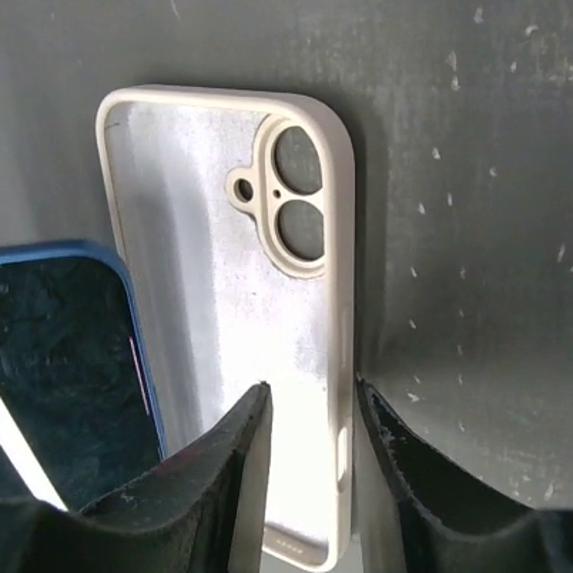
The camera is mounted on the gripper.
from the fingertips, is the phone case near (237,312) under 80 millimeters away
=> yes
